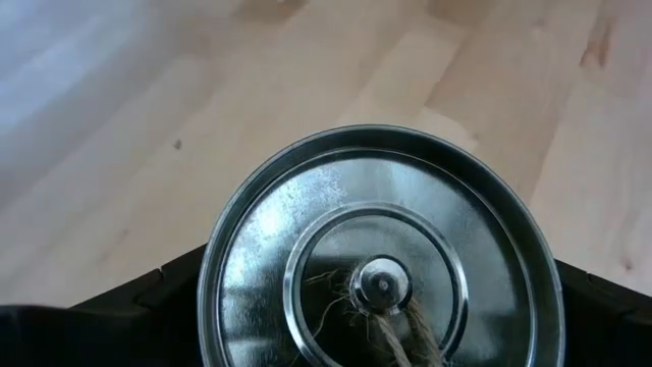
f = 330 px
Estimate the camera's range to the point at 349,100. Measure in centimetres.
25.4 cm.
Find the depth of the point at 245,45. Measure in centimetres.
27.7 cm.
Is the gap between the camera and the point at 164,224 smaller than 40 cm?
Yes.
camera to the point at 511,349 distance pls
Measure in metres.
0.077 m.
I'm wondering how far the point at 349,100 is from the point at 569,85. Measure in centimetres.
18.5 cm.
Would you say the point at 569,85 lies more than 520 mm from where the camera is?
No.
